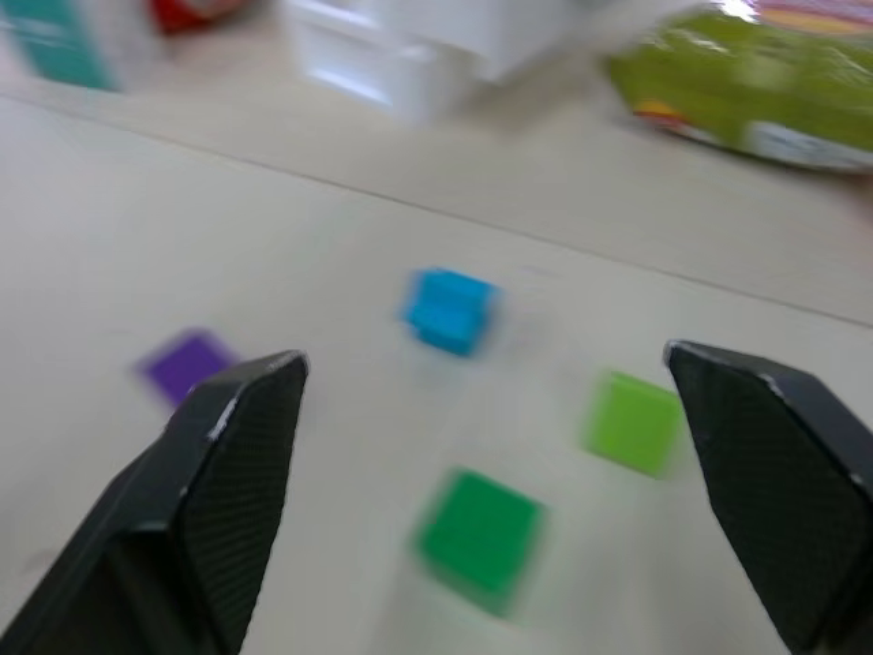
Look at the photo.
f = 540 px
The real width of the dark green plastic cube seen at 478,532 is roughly 2.8 cm.
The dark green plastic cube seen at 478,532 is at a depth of 14.8 cm.
